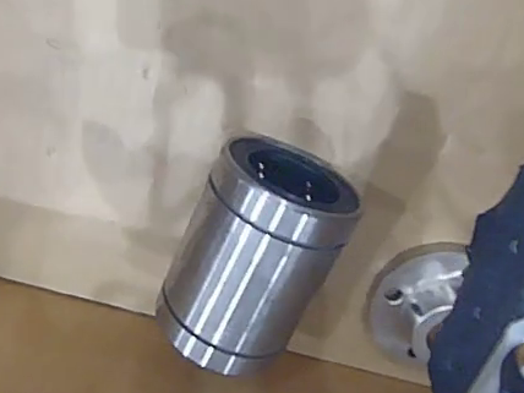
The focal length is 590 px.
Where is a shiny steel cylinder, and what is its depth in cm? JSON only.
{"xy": [255, 260], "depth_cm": 17.0}
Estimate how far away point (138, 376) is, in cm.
22.4
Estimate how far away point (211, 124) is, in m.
0.22
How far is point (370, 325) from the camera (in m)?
0.24
